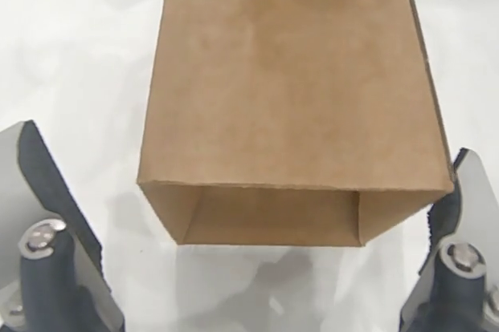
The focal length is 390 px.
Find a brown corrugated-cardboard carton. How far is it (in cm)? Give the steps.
Location: (293, 122)
Edge pixels: (152, 79), (441, 120)
Span in pixels = sqrt((441 - 152)**2 + (120 - 79)**2) = 292 px
Actual span ~ 8.0 cm
Depth = focal length * actual span / span in pixels = 390 * 8.0 / 292 = 10.7 cm
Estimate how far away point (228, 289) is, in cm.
15.8
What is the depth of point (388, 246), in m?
0.169
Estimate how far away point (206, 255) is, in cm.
16.3
